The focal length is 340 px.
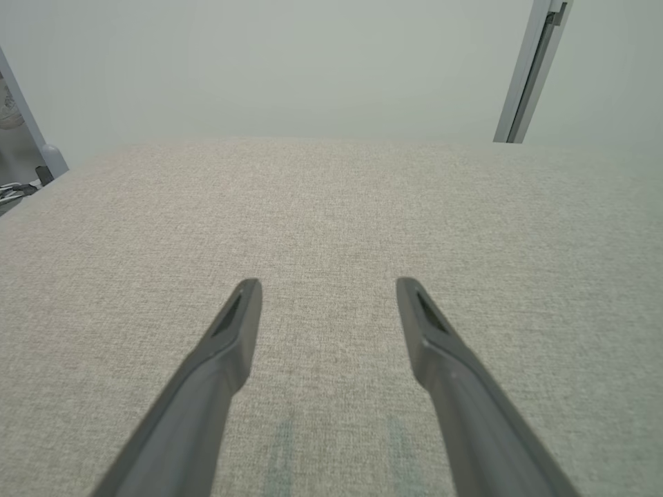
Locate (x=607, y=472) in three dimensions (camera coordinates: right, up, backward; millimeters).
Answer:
(116, -94, -130)

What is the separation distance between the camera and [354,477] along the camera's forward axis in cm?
13.3

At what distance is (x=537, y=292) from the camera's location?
20.0 centimetres

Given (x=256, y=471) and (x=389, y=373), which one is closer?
(x=256, y=471)

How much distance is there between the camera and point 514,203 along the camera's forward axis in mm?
279

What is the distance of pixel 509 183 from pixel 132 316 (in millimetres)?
317

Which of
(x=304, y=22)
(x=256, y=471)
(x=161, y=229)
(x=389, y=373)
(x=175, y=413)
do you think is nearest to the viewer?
(x=175, y=413)

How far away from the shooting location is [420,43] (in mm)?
612

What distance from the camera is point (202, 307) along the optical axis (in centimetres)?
19.8

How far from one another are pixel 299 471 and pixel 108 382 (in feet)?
0.344

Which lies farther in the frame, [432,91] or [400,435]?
[432,91]

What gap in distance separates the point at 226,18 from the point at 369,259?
59.7 centimetres

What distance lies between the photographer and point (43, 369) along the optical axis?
0.172 meters

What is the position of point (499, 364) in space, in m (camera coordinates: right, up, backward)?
(0.085, -0.059, -0.166)

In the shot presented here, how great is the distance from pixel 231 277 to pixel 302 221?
0.073m

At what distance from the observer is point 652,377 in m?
0.158

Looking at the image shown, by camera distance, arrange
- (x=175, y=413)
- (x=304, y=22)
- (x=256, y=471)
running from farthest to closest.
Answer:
(x=304, y=22)
(x=256, y=471)
(x=175, y=413)

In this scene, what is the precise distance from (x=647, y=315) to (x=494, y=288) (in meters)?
0.086

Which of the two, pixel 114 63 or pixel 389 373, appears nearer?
pixel 389 373

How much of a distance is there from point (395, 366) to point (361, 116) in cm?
61.9

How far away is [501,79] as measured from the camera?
64.5 centimetres

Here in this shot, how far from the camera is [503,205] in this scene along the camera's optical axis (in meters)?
0.277

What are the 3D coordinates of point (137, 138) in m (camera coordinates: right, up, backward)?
(-0.424, 0.241, -0.751)
